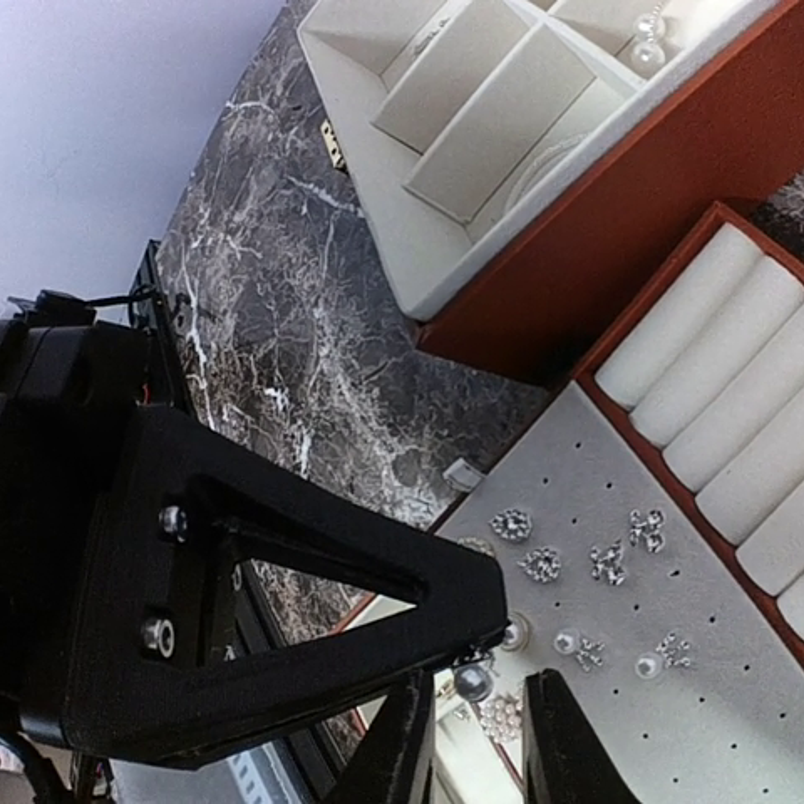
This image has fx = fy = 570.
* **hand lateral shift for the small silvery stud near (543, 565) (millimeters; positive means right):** 18
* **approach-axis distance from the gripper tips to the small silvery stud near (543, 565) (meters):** 0.056
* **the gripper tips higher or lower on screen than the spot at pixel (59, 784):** higher
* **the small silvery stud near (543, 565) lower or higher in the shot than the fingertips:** higher
